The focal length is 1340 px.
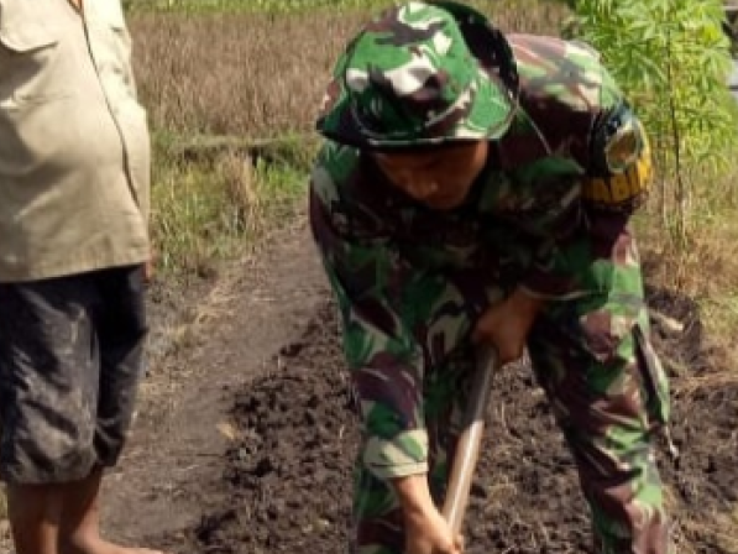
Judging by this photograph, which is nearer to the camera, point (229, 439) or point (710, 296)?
point (229, 439)

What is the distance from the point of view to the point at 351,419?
4.42m

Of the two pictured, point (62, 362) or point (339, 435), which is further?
point (339, 435)

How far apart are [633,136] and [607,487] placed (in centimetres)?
65

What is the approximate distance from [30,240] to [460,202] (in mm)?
1232

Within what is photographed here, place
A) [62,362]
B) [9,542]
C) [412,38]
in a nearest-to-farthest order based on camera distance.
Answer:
[412,38] < [62,362] < [9,542]

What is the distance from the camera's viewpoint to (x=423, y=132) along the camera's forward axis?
1903 mm

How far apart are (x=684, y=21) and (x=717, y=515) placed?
250 cm

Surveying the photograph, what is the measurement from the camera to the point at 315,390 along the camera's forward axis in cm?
473

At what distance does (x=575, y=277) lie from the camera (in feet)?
7.91

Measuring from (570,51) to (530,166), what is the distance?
221 mm

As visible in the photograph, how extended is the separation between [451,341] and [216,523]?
1503 millimetres

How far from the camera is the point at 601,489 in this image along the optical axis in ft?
8.00

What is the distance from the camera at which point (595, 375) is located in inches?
95.2

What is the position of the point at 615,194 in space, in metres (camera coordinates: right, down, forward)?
(0.43, -0.14, 2.32)

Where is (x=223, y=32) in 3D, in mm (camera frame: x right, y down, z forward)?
(-1488, -2516, 14262)

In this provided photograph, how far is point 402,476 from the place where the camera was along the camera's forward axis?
2203mm

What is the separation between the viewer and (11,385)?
3.07 m

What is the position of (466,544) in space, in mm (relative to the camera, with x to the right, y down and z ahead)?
(253, 699, 3476)

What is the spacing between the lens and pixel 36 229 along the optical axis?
3062 mm

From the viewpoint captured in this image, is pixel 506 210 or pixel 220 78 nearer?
pixel 506 210

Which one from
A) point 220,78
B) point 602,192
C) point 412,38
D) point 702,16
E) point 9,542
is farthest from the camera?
point 220,78

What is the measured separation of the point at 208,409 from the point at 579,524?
167cm
